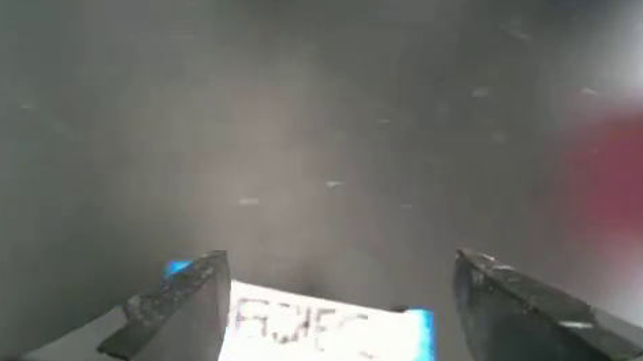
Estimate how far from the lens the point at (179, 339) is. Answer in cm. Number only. 7.0
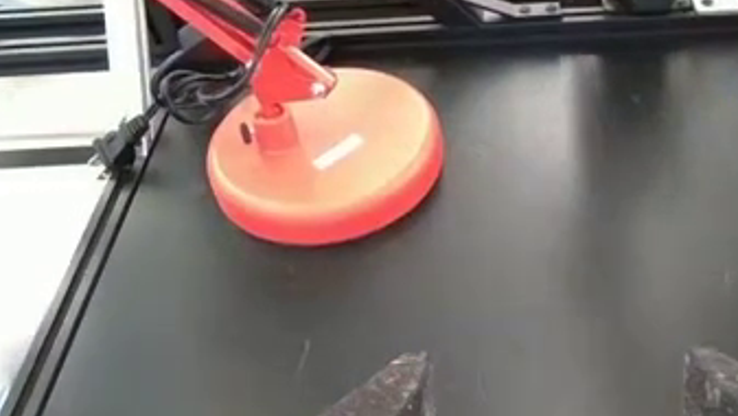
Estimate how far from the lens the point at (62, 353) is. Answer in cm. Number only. 40.5
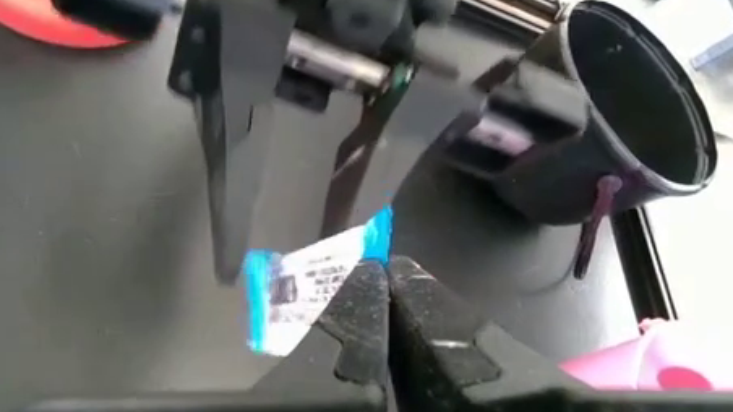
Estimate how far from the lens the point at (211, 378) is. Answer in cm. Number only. 30.7
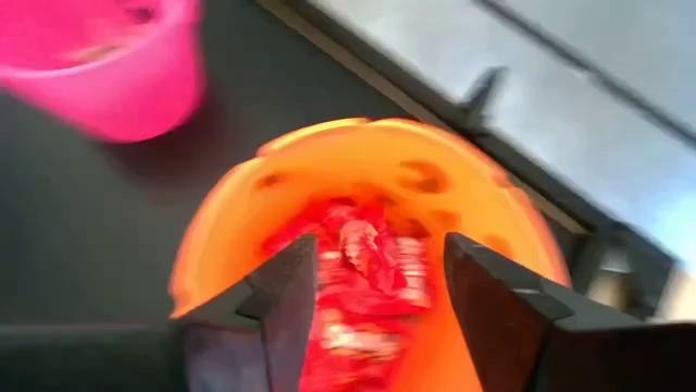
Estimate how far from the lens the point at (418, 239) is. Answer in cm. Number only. 26.3
